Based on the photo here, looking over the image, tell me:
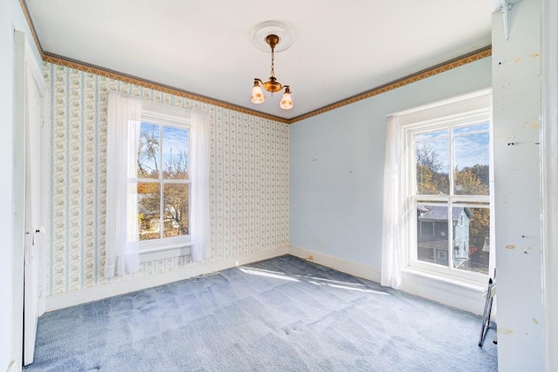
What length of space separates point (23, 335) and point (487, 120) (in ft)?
14.2

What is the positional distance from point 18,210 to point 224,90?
2502mm

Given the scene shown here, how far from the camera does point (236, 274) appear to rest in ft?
11.8

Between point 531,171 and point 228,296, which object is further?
point 228,296

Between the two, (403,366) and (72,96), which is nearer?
(403,366)

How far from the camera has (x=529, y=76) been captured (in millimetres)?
1281

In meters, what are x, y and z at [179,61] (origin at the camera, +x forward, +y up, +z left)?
(2.61, 1.32, 1.07)

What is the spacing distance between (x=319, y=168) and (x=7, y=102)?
3551 mm

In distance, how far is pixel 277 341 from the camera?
2.05 meters

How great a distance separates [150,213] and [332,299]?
8.26 feet

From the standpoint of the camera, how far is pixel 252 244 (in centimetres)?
417

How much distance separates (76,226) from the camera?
2646 mm

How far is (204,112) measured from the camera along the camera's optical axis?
11.6 ft

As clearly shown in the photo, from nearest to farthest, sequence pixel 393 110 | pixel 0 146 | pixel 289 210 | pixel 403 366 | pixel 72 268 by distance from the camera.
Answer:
pixel 0 146 → pixel 403 366 → pixel 72 268 → pixel 393 110 → pixel 289 210

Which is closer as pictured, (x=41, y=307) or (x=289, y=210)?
(x=41, y=307)

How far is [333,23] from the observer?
6.64 ft

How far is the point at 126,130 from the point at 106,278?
1.73m

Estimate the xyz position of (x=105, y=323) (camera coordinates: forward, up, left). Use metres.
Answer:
(2.30, -1.30, 1.64)

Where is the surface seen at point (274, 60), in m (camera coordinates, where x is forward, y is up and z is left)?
(2.56, 1.30, 0.05)

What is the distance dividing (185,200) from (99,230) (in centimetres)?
106

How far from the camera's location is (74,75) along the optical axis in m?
2.65

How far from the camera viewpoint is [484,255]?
2.52 meters

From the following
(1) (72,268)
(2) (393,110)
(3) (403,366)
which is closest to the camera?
(3) (403,366)
